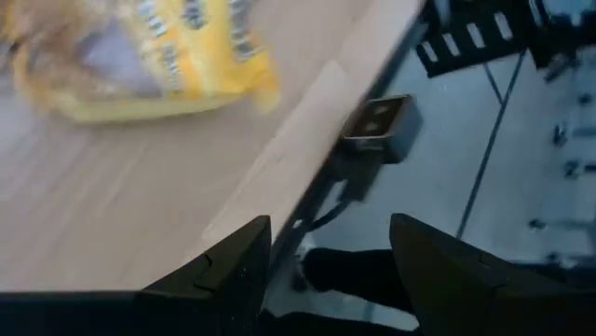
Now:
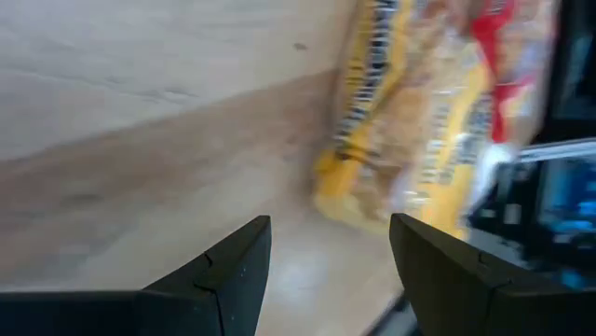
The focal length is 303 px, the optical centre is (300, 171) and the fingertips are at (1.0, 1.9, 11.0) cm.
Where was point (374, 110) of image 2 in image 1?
out of view
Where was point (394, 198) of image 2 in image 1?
[122, 69]
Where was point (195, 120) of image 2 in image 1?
out of view
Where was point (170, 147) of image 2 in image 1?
out of view
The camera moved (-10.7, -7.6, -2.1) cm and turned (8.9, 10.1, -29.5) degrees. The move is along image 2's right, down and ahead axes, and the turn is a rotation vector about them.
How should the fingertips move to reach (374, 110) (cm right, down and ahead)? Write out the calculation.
In image 1: out of view, so can't triangulate
Depth ≈ 13.4 cm
Right of the camera = (x − centre x) × depth ÷ focal length = (374 − 300) × 13.4 ÷ 303 = 3.3 cm
Down from the camera = (y − centre y) × depth ÷ focal length = (110 − 171) × 13.4 ÷ 303 = -2.7 cm
From the fingertips = (right, down, depth) − fingertips = (3.3, -2.7, 13.4) − (1.0, 1.9, 11.0) = (2.3, -4.6, 2.4) cm
Between the fingers? no
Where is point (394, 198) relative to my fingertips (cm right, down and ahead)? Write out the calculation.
In image 1: (122, 69)
Lens distortion: small
Corrected for the turn = (122, 69) rotated by (-8.9, -10.1, 29.5) degrees = (127, 20)
Parallax in x = 127 − 394 = -267 px
Pixels from centre = 127 − 300 = -173 px
Depth = (focal length × move right − pixels from centre × move ahead) ÷ parallax = (303 × (-10.7) − (-173) × (-2.1)) ÷ (-267) = (-3242.1 − 363.3) ÷ (-267) = -3605.4 ÷ (-267) = 13.5 cm
Right of the camera = (x − centre x) × depth ÷ focal length = (394 − 300) × 13.5 ÷ 303 = 4.2 cm
Down from the camera = (y − centre y) × depth ÷ focal length = (198 − 171) × 13.5 ÷ 303 = 1.2 cm
From the fingertips = (right, down, depth) − fingertips = (4.2, 1.2, 13.5) − (1.0, 1.9, 11.0) = (3.2, -0.7, 2.5) cm
Between the fingers? no
